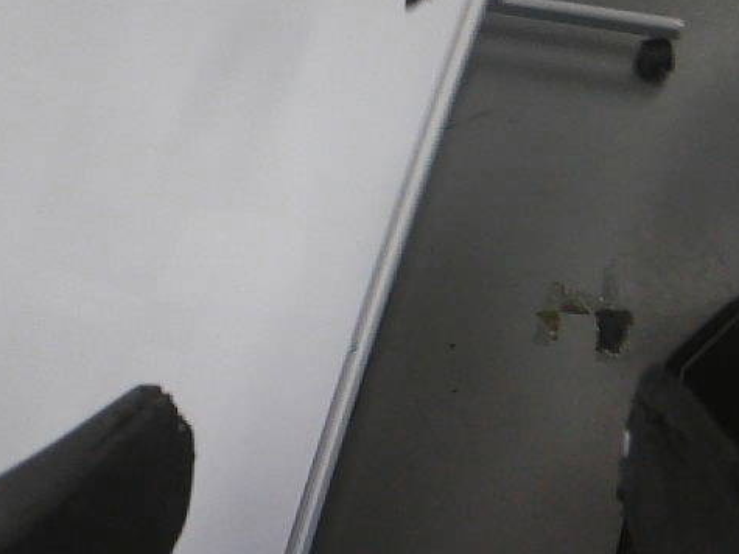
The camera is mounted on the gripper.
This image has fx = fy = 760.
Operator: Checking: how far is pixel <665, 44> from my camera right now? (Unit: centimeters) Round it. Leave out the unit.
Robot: 117
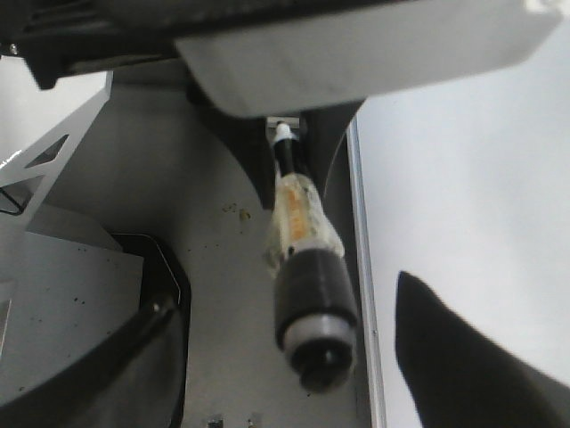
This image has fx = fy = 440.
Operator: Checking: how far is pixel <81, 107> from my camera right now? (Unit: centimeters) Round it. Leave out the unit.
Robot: 44
